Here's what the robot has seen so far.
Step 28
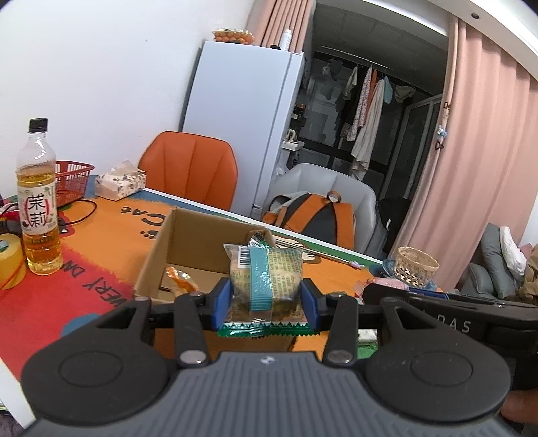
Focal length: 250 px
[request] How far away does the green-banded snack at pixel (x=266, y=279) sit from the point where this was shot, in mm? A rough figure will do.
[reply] 140 mm.
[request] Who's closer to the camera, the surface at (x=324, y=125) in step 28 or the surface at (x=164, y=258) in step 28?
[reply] The surface at (x=164, y=258) in step 28.
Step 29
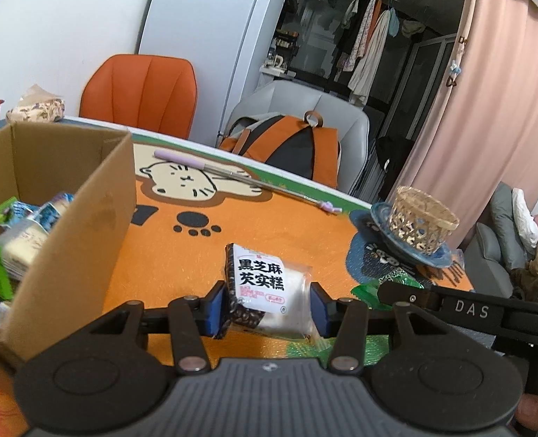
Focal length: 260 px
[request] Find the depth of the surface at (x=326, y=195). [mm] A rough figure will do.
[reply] 459 mm.
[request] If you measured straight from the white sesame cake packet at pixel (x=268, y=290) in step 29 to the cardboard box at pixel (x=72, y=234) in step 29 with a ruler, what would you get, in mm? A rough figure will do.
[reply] 109 mm.
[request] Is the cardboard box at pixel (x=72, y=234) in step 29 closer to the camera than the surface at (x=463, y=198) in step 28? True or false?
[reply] True.
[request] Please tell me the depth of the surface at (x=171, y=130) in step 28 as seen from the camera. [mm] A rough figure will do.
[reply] 1193 mm.
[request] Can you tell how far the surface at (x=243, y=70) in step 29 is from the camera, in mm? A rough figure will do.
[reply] 934 mm.
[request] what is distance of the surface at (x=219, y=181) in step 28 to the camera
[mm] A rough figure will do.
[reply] 1164 mm.
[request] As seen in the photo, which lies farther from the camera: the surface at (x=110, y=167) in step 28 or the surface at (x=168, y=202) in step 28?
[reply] The surface at (x=110, y=167) in step 28.
